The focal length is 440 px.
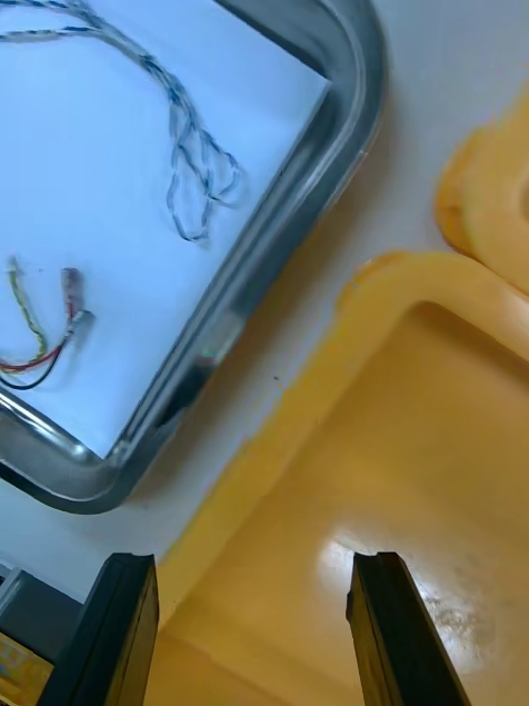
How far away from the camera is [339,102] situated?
165 mm

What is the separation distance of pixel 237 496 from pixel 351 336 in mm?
75

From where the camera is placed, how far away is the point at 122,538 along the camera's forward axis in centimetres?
26.6

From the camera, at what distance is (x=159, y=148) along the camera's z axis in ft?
0.618

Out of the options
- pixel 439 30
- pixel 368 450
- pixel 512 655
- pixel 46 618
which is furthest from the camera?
pixel 46 618

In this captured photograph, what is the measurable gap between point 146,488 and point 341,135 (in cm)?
20.6

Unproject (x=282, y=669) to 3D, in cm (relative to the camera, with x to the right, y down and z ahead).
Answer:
(1.2, 20.6, 28.2)

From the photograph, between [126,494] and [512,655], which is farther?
[512,655]

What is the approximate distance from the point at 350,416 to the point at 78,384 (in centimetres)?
14.3

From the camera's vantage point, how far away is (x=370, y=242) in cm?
19.3

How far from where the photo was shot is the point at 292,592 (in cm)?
26.0

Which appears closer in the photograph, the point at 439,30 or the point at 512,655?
the point at 439,30

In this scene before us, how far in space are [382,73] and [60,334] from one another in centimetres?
18.4

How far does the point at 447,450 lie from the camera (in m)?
0.219

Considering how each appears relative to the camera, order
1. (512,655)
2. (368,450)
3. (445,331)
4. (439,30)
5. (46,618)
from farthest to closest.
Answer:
(46,618) → (512,655) → (368,450) → (445,331) → (439,30)

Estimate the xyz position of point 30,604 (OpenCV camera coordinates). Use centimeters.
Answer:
(-15.4, 16.5, 28.1)

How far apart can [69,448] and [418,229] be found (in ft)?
0.686

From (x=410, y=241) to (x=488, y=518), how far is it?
149mm

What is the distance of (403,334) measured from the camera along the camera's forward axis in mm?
203

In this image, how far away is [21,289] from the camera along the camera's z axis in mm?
217

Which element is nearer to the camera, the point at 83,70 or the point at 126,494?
the point at 83,70

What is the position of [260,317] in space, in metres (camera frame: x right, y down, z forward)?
(-0.002, -0.017, 0.209)

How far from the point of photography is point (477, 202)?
0.401 ft
